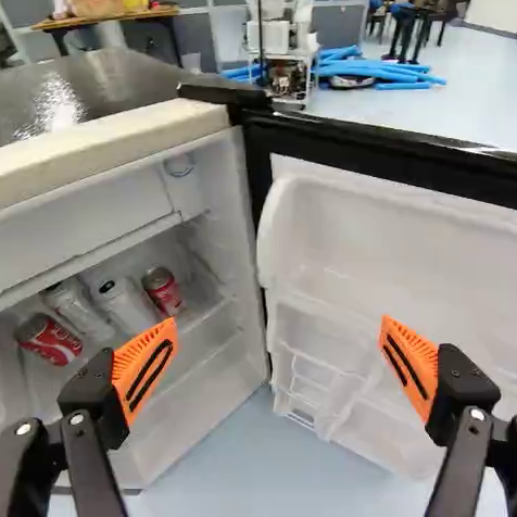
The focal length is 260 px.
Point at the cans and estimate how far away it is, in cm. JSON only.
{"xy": [49, 337], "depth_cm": 43.0}
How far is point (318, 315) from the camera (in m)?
0.30
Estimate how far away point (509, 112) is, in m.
2.37
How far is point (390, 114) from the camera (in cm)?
235.8
